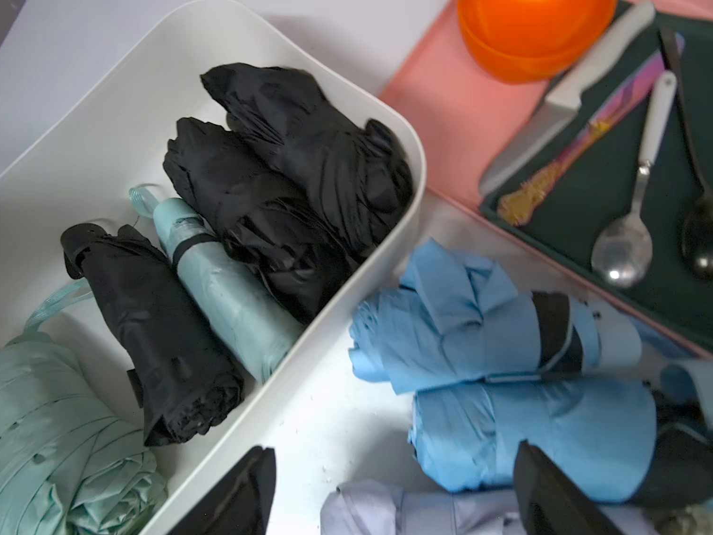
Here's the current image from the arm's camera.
### If a conveyor moved the sky-blue umbrella seen at (476, 333) sideways until it reached the gripper, would it carry the sky-blue umbrella seen at (476, 333) right or left in the camera image?
Left.

### Treating the picture as a map oriented with north at the top, which is further south: the lilac umbrella seen at (427, 529) or the sky-blue umbrella seen at (476, 333)?
The lilac umbrella.

